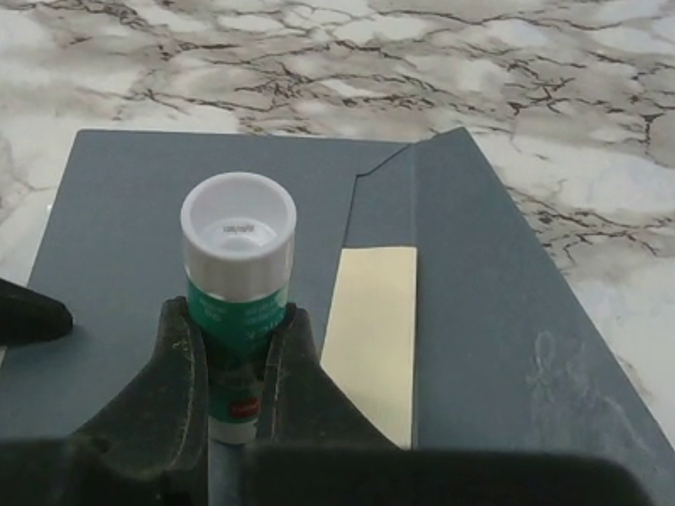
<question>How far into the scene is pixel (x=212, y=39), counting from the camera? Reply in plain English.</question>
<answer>In camera coordinates, pixel (x=212, y=39) has a depth of 0.237 meters.</answer>
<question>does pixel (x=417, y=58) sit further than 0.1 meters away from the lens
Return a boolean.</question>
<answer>True</answer>
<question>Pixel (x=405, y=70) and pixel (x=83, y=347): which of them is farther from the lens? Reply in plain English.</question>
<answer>Depth comparison of pixel (x=405, y=70) and pixel (x=83, y=347): the farther is pixel (x=405, y=70).</answer>
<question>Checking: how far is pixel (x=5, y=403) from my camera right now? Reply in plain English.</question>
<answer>Pixel (x=5, y=403) has a depth from the camera of 0.166 meters.</answer>
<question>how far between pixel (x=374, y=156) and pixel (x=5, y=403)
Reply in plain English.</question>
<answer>The direct distance between pixel (x=374, y=156) and pixel (x=5, y=403) works out to 0.128 meters.</answer>
